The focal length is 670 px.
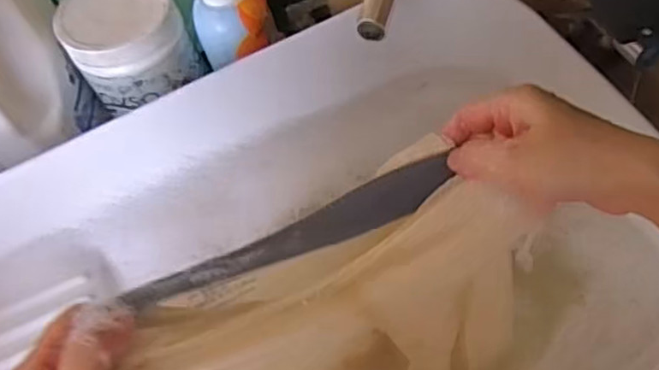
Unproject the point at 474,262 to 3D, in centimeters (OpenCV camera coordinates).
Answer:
(9.2, 4.9, 41.4)

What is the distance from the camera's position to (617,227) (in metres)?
0.50

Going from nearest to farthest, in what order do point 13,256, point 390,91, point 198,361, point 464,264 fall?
point 198,361, point 464,264, point 13,256, point 390,91

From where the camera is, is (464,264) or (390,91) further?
(390,91)

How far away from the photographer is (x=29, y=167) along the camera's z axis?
0.56 m

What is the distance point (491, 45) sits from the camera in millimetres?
619

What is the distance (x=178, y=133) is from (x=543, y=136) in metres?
0.35

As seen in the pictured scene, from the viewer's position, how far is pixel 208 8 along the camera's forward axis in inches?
24.09

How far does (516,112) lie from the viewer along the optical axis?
0.37 metres

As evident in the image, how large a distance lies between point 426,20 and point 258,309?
35.4 cm

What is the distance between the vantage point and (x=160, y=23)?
59.3 cm

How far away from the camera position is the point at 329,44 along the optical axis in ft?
2.02

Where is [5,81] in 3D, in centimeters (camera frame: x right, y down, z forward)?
(-25.2, -8.2, 57.9)

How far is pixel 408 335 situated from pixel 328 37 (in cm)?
29.0

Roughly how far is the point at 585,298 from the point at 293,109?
1.002 feet

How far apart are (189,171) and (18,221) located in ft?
0.44

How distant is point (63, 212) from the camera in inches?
22.92

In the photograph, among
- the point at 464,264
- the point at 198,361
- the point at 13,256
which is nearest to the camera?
the point at 198,361

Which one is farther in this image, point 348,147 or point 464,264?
point 348,147

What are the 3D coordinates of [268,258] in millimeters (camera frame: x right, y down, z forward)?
(-33, 42, 389)

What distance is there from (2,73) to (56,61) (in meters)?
0.05

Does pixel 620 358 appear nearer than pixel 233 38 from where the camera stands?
Yes

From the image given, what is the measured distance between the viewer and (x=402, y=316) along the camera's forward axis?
433 millimetres
